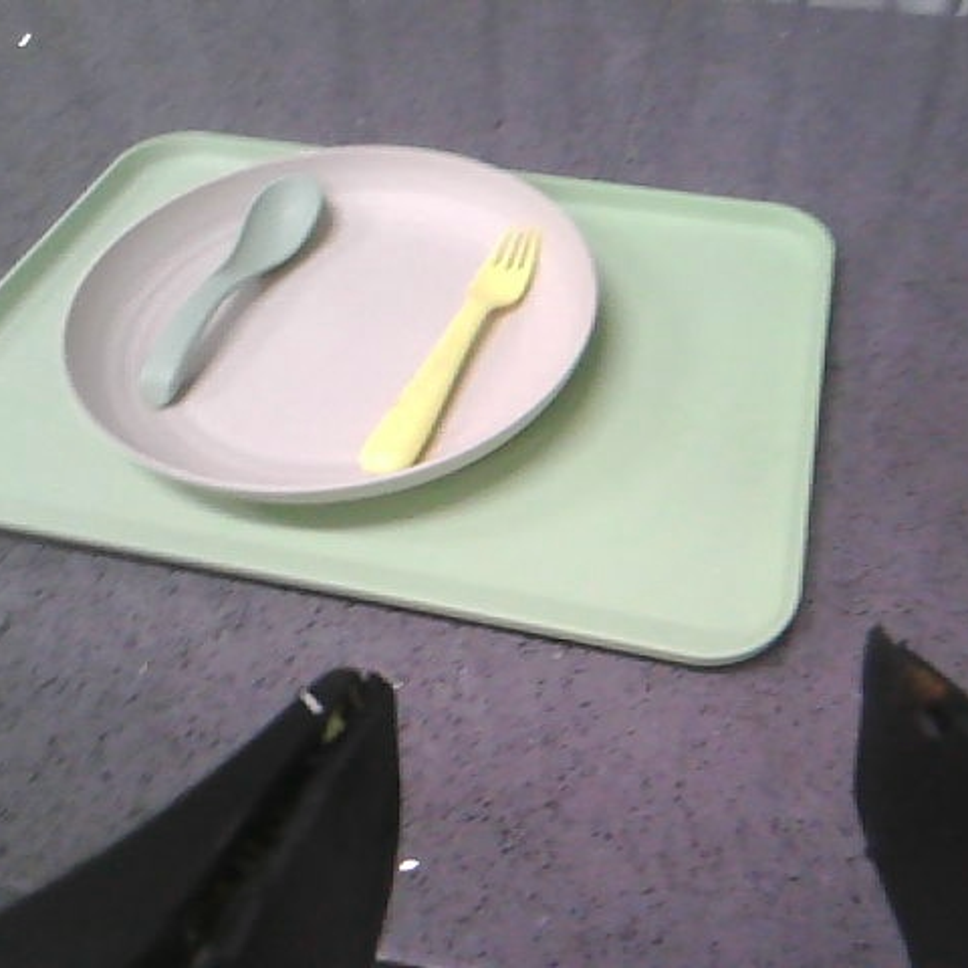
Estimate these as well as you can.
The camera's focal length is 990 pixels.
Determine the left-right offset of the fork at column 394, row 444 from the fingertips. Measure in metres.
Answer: 0.088 metres left
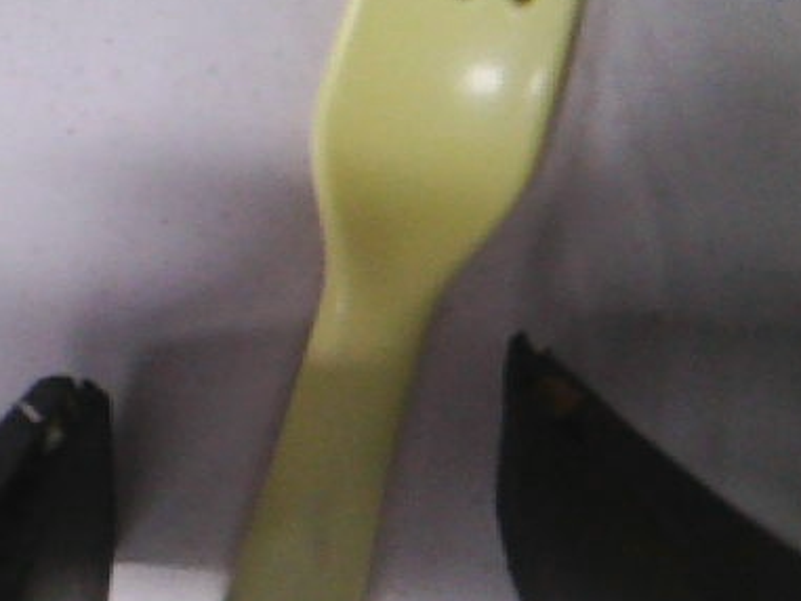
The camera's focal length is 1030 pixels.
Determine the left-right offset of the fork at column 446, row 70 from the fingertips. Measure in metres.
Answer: 0.016 metres right
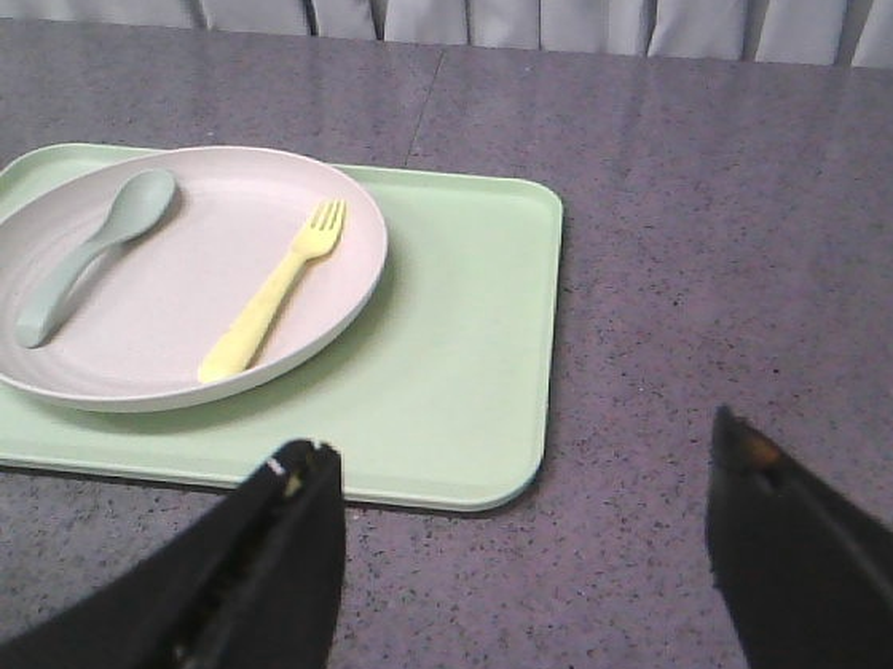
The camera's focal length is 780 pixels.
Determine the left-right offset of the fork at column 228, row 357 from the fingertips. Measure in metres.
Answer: 0.149 metres left
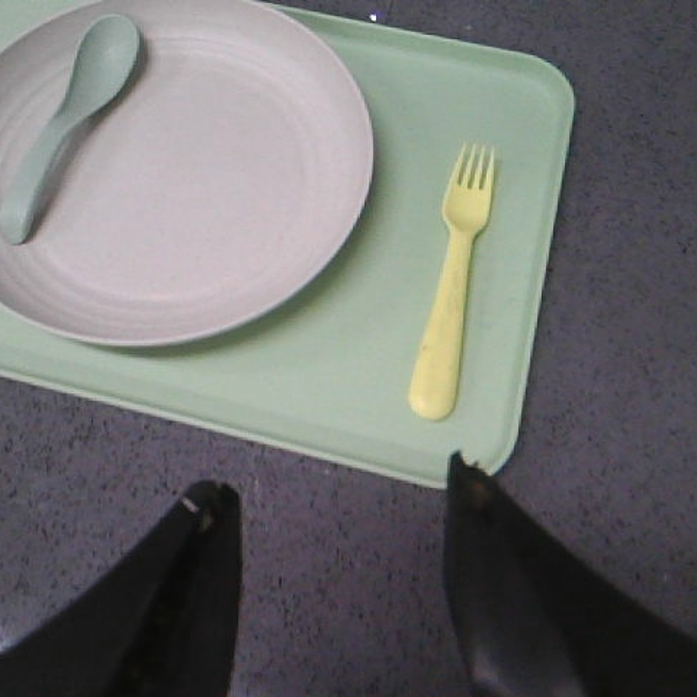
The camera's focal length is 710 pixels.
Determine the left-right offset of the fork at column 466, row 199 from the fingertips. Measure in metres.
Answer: 0.072 metres right
